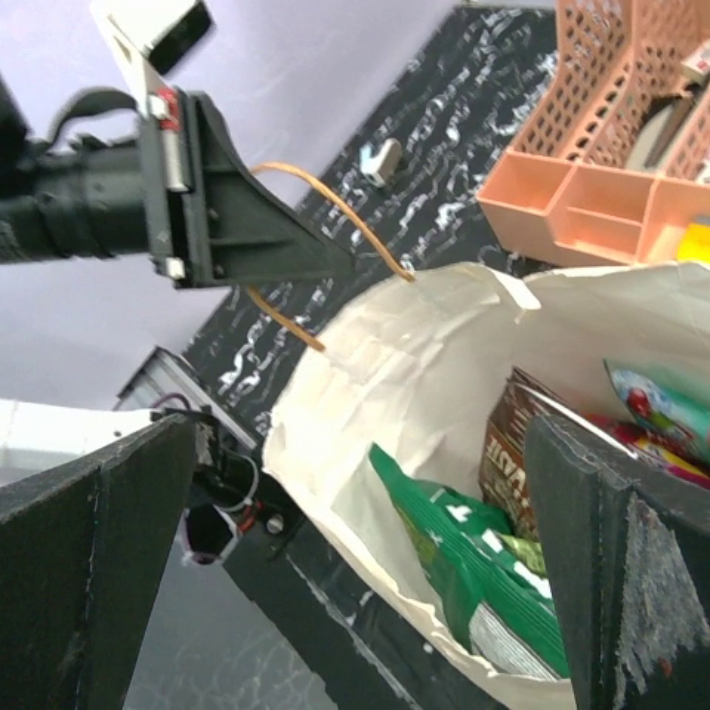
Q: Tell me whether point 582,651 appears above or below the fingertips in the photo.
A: Below
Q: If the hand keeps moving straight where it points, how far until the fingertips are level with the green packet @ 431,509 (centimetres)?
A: 6.0 cm
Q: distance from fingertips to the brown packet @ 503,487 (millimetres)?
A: 233 mm
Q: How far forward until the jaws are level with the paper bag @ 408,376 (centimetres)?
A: 14.5 cm
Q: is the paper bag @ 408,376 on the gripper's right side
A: Yep
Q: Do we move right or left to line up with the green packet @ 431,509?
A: Right
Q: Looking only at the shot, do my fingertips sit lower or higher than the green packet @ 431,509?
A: Higher
